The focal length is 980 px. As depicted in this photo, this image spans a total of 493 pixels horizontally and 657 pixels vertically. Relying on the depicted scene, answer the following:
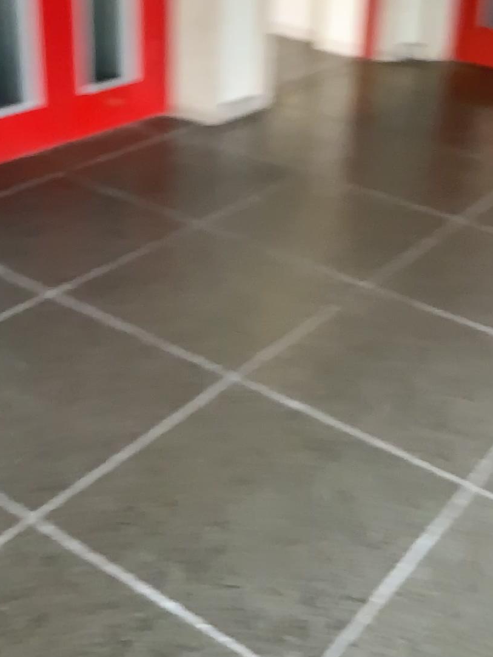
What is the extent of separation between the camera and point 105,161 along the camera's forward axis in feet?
12.8

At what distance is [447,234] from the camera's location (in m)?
3.42

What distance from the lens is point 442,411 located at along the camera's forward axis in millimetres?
2498

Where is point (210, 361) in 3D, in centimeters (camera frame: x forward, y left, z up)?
(265, 10, -9)

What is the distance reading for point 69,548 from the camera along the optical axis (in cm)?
205

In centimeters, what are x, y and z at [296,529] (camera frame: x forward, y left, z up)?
(212, -11, -42)

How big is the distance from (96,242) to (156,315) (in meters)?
0.52

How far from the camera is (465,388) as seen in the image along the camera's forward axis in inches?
102

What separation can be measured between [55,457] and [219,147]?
2118 millimetres

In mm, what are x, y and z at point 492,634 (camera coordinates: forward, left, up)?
(1889, -465, -575)

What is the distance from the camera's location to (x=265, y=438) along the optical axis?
2.38m

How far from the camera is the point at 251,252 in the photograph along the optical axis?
3.23 m

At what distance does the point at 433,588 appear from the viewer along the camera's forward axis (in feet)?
6.51

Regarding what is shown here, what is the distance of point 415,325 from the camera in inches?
113
